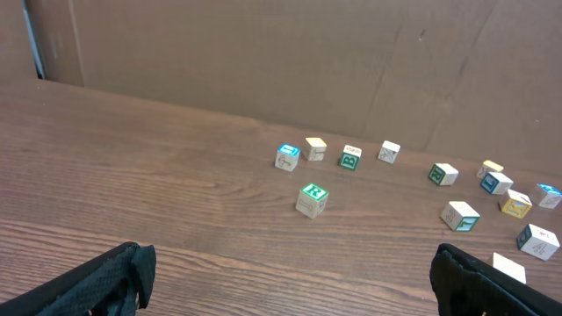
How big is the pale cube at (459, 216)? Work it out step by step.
Physical span ≈ 4.0 cm
Endpoints: (450, 227), (469, 206)
Apparent span = √((469 - 450)² + (227 - 206)²) = 28 px
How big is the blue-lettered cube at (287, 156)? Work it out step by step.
Physical span ≈ 4.1 cm
Endpoints: (284, 170), (290, 145)
Apparent span = √((290 - 284)² + (170 - 145)²) = 26 px
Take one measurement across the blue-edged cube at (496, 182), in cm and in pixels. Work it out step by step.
Physical span ≈ 3.9 cm
Endpoints: (490, 192), (502, 174)
Apparent span = √((502 - 490)² + (192 - 174)²) = 22 px
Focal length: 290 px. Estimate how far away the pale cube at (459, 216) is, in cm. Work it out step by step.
Depth = focal length × physical span / apparent span = 290 × 4.0 / 28 = 41.4 cm
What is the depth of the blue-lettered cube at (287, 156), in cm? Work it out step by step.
Depth = focal length × physical span / apparent span = 290 × 4.1 / 26 = 45.7 cm
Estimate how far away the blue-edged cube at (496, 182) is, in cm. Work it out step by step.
Depth = focal length × physical span / apparent span = 290 × 3.9 / 22 = 51.4 cm
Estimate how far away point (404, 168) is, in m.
0.54
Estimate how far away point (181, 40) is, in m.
0.57
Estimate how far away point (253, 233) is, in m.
0.33
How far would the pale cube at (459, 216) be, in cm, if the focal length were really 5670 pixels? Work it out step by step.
Depth = focal length × physical span / apparent span = 5670 × 4.0 / 28 = 810.0 cm
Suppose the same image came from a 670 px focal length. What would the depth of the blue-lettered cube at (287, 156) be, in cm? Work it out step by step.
Depth = focal length × physical span / apparent span = 670 × 4.1 / 26 = 105.7 cm
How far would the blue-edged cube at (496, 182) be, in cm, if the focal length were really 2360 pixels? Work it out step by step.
Depth = focal length × physical span / apparent span = 2360 × 3.9 / 22 = 418.4 cm
